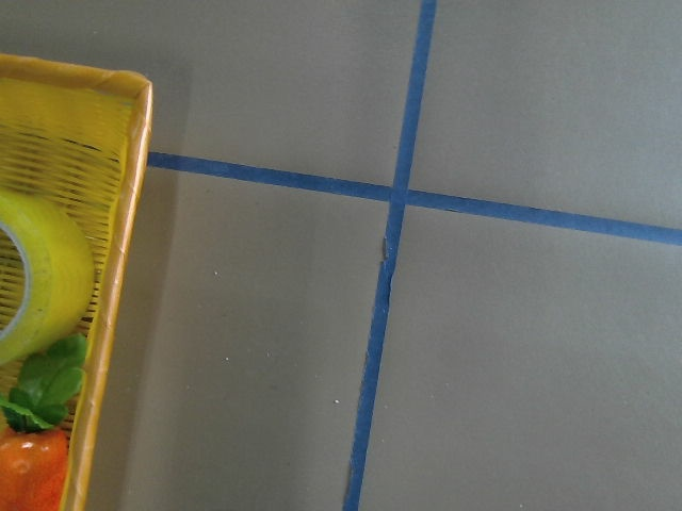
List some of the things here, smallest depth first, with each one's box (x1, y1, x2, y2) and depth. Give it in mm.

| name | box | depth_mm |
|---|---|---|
| yellow tape roll | [0, 189, 94, 364] | 286 |
| red strawberry | [0, 428, 68, 511] | 290 |
| yellow woven basket | [0, 54, 152, 511] | 321 |

